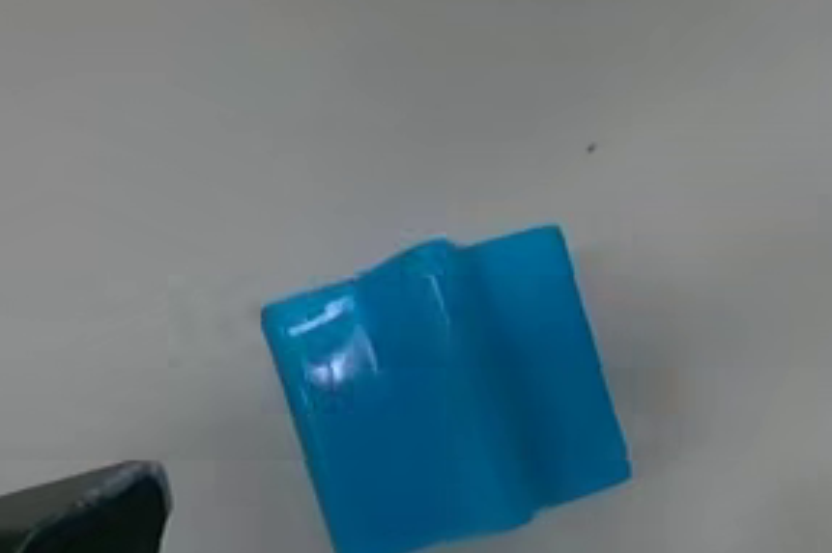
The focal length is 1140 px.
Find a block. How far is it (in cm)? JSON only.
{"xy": [447, 392], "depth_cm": 11.5}
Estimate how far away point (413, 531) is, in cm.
11.4
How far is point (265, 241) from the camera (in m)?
0.14
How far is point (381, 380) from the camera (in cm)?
11.5
